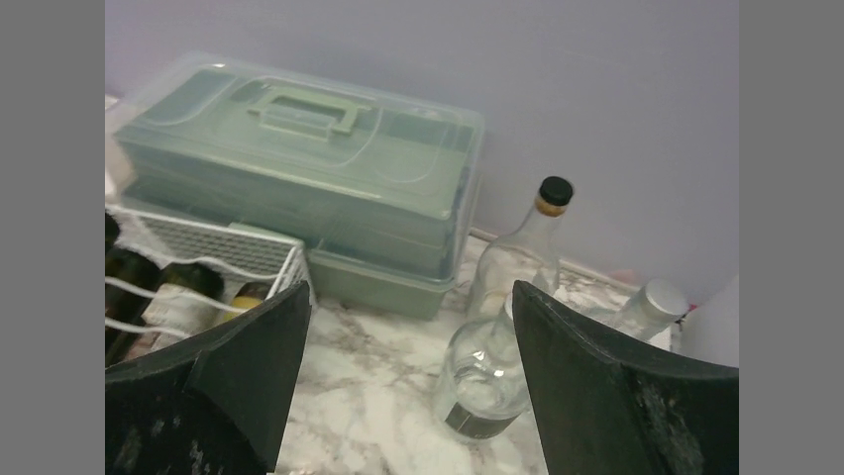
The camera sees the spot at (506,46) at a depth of 427 mm.
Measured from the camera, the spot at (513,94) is 465 mm away.
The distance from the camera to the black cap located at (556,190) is 332 mm.
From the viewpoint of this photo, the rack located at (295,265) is 409 mm away.
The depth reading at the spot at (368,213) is 395 mm.
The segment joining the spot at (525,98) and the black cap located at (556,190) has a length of 181 mm.
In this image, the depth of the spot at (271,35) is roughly 536 mm.
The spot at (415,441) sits 431 mm from the camera.
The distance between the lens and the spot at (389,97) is 474 mm.
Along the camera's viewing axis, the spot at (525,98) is 462 mm out.
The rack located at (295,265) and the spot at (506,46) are 332 mm apart.
